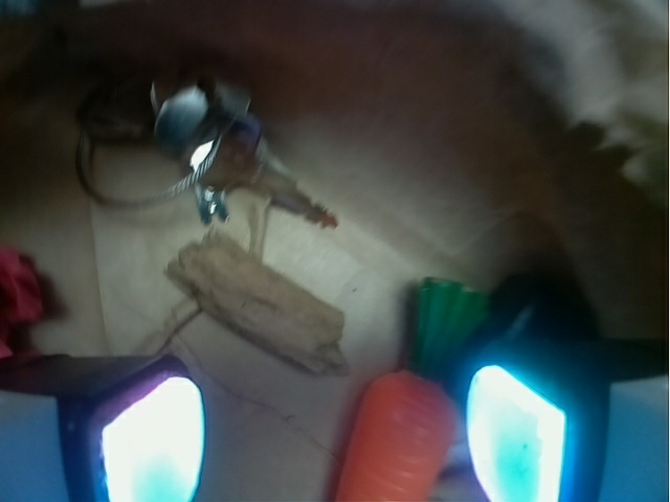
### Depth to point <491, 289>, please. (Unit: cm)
about 12.3 cm

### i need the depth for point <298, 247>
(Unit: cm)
about 12.7 cm

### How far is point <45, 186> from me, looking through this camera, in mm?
about 113 mm

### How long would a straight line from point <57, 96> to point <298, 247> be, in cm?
about 10.2 cm

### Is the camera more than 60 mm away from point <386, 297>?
yes

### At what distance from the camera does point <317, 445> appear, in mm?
about 121 mm

